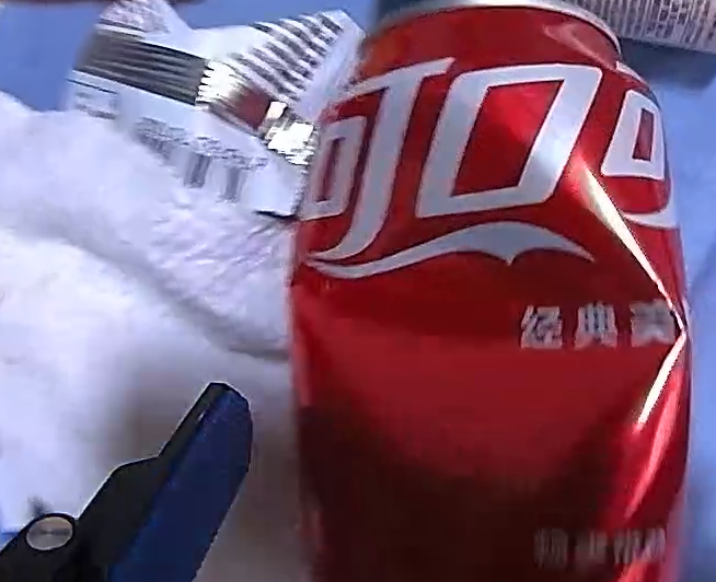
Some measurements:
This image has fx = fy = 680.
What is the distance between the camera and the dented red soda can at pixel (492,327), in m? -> 0.10 metres.
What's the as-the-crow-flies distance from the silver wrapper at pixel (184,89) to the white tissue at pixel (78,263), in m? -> approx 0.05 metres
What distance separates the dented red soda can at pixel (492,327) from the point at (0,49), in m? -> approx 0.20 metres
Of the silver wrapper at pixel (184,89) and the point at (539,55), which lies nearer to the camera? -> The point at (539,55), I think.
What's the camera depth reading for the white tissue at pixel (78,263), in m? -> It's about 0.15 metres away.
